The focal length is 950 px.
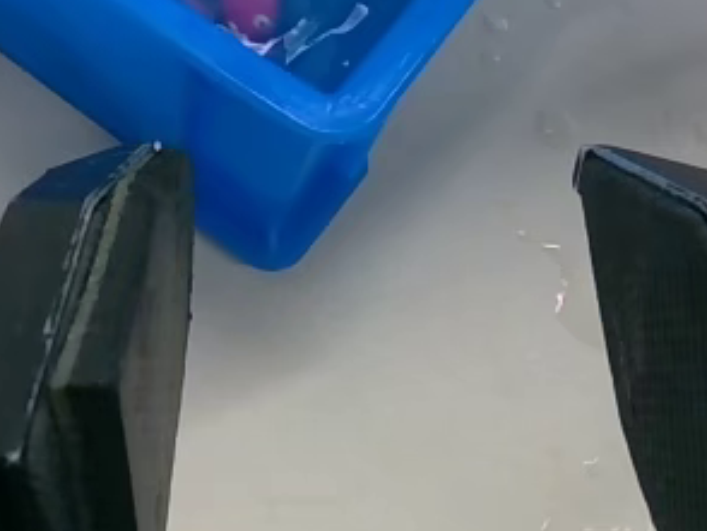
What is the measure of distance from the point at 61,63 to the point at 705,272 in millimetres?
179

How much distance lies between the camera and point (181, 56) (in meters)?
0.17

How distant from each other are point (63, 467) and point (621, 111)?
25.0cm

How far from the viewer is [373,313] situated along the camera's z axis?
0.24 metres

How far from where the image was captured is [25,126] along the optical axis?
0.23 metres

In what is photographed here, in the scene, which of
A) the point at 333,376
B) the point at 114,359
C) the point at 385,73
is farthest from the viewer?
the point at 333,376

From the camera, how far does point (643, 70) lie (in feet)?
0.95

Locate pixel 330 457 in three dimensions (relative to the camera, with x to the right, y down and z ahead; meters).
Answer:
(-0.005, 0.044, 0.222)

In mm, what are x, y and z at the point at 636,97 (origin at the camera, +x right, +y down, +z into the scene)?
(85, -51, 286)

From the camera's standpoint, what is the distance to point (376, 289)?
240 millimetres

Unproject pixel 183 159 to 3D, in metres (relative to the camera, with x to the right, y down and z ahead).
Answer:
(-0.016, -0.010, 0.089)

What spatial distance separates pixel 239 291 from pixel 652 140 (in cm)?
13.3

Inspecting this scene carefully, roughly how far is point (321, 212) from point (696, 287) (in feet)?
0.50

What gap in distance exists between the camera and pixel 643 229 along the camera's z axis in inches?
3.21

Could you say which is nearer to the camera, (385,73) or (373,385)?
(385,73)

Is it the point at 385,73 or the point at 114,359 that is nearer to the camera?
the point at 114,359

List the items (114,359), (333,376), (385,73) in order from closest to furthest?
(114,359) → (385,73) → (333,376)

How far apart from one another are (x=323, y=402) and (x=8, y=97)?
0.11 meters

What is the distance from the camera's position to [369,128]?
0.17 m

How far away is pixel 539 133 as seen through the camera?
270 mm

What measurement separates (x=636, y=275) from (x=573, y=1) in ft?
0.75

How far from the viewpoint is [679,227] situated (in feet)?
0.24
